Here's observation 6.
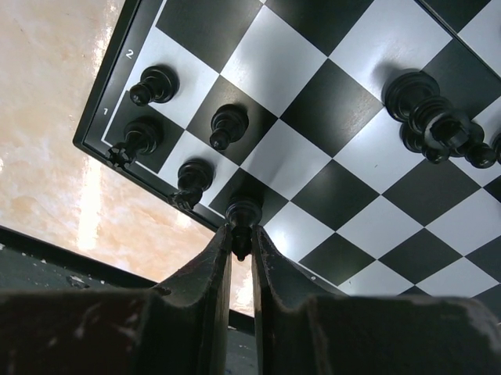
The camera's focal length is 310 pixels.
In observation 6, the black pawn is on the left.
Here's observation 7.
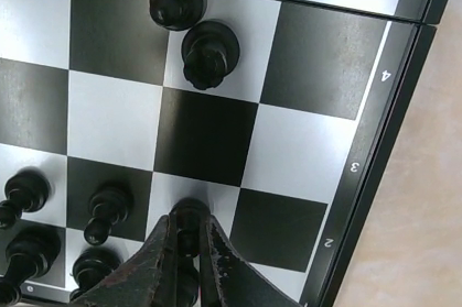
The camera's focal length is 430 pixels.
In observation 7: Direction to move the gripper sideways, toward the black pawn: left.
